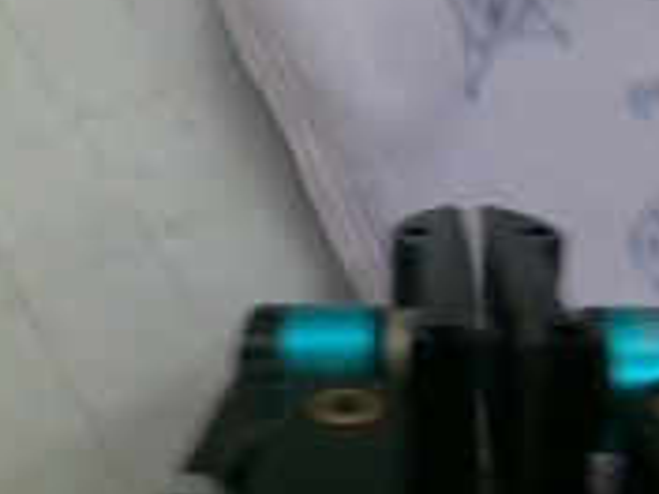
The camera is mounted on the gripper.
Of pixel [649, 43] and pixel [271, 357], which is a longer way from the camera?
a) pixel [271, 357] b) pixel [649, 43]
b)

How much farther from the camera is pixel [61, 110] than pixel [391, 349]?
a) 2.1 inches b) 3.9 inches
a)

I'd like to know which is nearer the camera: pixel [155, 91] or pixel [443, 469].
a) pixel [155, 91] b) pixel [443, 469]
b)

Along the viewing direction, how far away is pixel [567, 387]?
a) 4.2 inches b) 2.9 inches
b)

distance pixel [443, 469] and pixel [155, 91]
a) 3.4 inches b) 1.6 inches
a)

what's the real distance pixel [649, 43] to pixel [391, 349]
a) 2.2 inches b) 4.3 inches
b)

